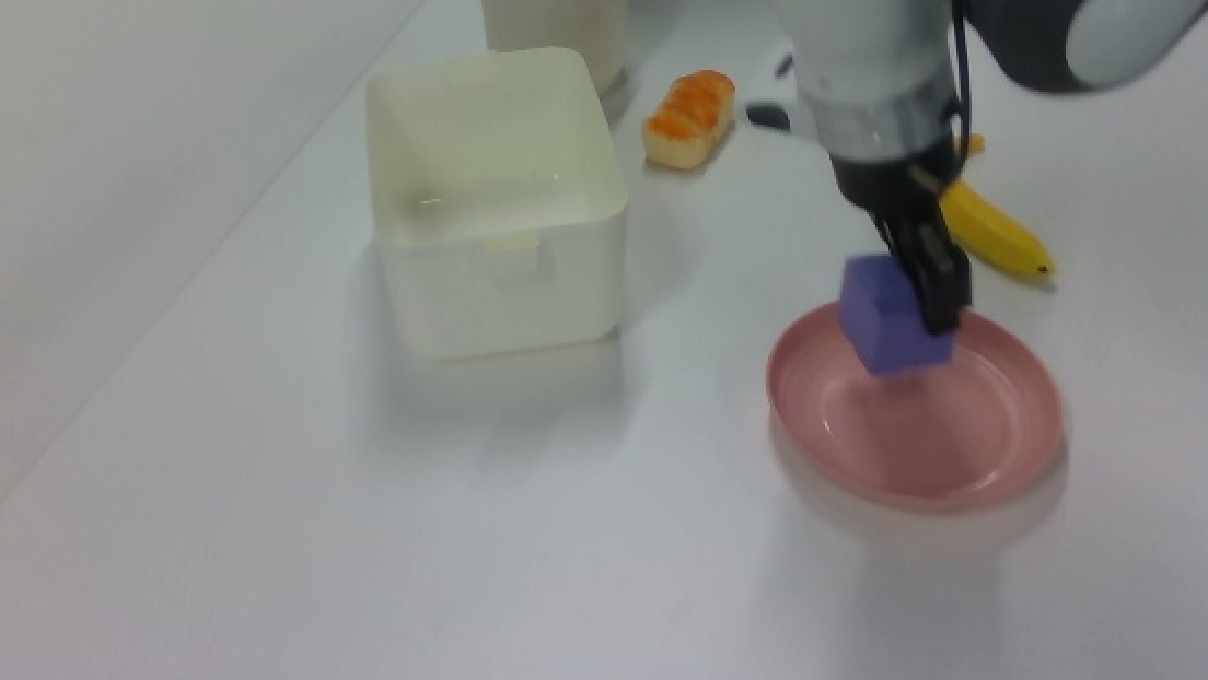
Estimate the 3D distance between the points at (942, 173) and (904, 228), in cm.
4.5
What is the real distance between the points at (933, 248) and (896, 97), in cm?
12.4
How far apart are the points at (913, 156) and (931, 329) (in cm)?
16.0
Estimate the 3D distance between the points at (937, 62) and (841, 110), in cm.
5.9
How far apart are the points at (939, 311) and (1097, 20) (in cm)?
26.6
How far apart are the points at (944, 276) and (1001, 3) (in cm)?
21.4
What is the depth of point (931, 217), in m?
0.82
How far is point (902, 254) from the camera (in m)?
0.85
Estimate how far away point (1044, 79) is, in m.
0.67
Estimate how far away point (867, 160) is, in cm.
80.2
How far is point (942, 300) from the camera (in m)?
0.83
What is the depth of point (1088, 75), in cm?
65.3
